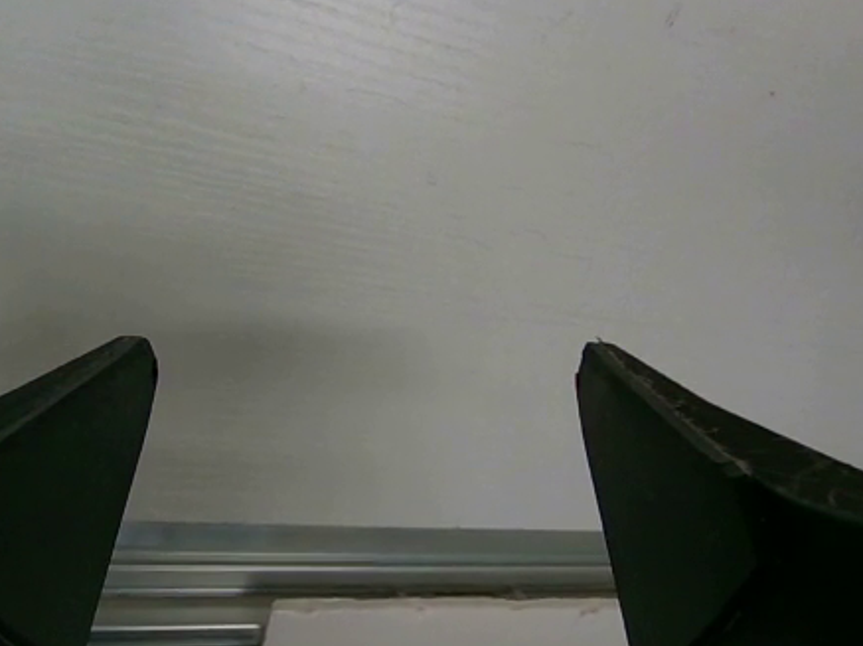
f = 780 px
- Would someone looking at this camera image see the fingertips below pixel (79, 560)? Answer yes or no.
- No.
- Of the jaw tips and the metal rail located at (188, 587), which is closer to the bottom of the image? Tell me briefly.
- The metal rail located at (188, 587) is closer to the bottom edge than the jaw tips.
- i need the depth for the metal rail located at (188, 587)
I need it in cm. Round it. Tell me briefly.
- Approximately 29cm.
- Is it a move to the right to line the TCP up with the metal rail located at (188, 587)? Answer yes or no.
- No
